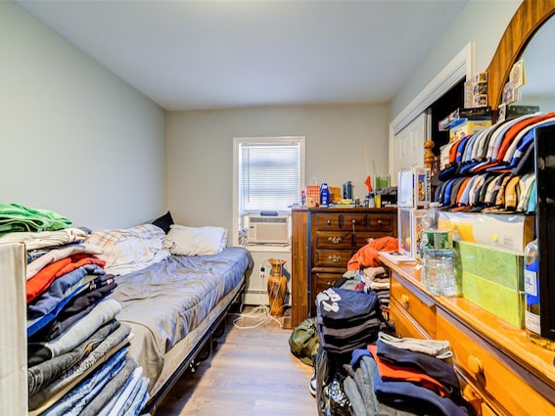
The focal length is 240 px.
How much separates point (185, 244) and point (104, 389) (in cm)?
202

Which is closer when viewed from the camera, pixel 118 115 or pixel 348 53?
pixel 348 53

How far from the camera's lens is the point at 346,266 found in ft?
7.46

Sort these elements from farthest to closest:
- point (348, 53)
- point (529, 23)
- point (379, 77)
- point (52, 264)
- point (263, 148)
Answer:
point (263, 148), point (379, 77), point (348, 53), point (529, 23), point (52, 264)

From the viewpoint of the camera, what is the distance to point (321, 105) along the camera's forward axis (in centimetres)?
290

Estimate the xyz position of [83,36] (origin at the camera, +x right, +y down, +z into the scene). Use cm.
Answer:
(-139, -123, 182)

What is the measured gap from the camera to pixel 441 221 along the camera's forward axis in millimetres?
1020

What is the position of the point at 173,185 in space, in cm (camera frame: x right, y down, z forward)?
(-135, -30, 327)

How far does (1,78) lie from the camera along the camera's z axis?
149cm

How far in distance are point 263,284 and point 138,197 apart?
5.65 feet

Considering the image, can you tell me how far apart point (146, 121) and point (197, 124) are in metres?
0.58

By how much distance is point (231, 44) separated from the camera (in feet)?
5.97

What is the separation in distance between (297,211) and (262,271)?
990 millimetres

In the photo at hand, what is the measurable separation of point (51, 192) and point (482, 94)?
2.70m

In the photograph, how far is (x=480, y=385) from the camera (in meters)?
0.63

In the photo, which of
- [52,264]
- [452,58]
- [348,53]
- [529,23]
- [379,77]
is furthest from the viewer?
[379,77]

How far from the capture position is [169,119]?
3.24 metres

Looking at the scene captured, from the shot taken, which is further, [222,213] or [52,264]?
[222,213]

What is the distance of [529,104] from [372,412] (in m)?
1.22

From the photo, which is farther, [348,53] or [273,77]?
[273,77]

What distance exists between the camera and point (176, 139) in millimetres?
3231

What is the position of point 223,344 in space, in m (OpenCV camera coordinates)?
(-0.47, 1.20, 2.19)

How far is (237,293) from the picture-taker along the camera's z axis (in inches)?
101
